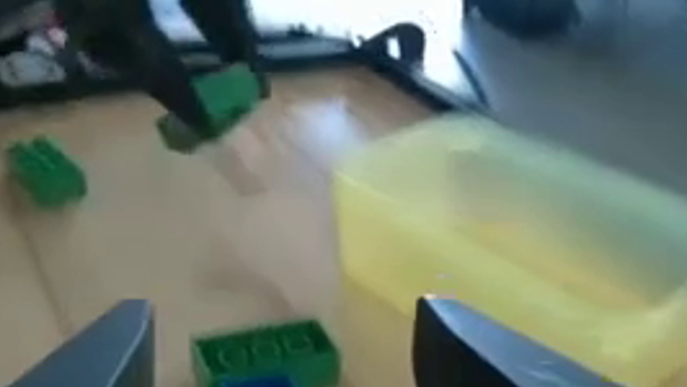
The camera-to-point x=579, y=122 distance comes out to 297.9 centimetres.
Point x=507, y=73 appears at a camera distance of 334.8 centimetres.
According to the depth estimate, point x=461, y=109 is 69.9 centimetres from the camera.
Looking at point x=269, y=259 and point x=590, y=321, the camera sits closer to point x=590, y=321.
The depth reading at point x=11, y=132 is 62.3 centimetres.
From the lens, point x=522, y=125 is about 292.9 centimetres away.
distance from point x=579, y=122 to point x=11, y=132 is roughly 258.2 centimetres
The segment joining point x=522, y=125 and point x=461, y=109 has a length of 229.1 centimetres.
